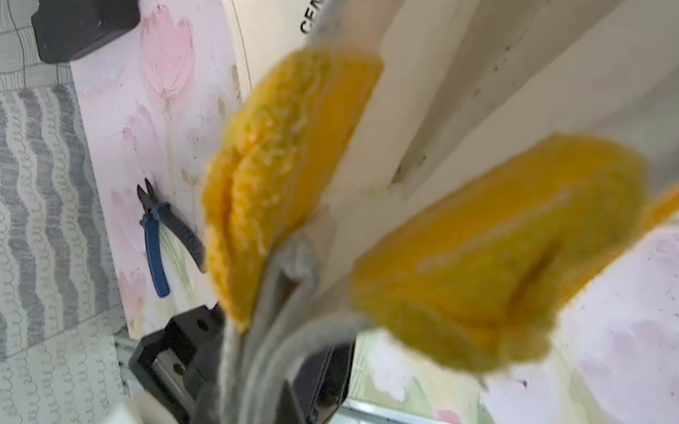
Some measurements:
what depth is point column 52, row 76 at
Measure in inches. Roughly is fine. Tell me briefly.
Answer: The depth is 30 in.
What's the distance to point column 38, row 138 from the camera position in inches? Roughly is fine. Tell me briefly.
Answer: Roughly 29 in.
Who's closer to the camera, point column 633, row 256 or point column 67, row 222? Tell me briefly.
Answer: Going with point column 633, row 256.
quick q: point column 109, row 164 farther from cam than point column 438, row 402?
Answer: yes
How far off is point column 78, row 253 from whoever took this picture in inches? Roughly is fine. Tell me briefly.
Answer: About 31 in from the camera.
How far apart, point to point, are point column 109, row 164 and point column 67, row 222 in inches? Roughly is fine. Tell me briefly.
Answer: That's roughly 5 in.
